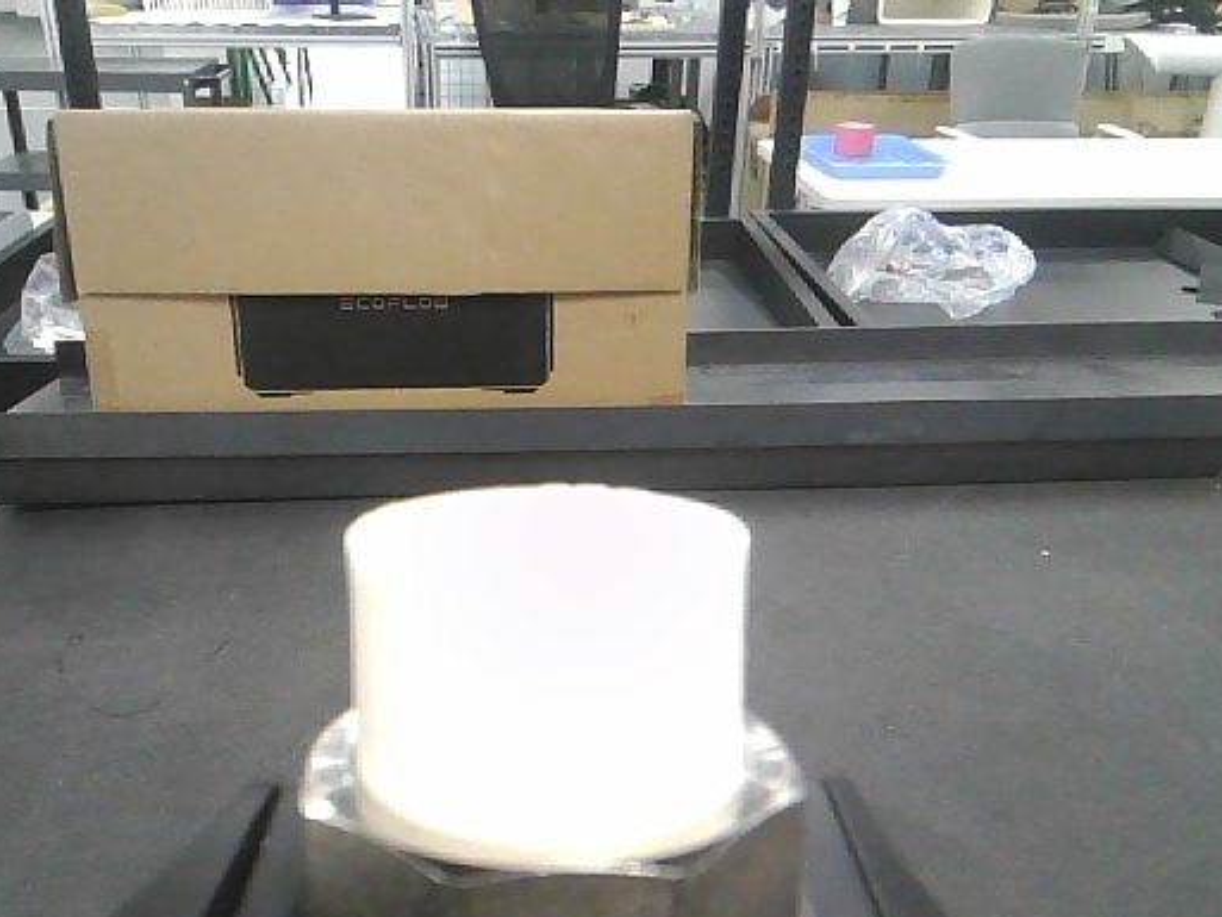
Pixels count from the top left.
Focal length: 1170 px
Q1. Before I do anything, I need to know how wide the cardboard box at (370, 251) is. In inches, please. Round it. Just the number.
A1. 9

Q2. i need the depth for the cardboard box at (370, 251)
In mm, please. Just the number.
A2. 877

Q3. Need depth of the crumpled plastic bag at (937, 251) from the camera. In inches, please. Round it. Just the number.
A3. 55

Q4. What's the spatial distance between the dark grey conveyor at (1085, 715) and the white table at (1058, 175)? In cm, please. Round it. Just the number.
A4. 171

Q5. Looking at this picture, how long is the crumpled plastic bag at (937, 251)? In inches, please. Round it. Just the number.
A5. 9

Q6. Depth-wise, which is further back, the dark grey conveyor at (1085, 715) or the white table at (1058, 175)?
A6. white table

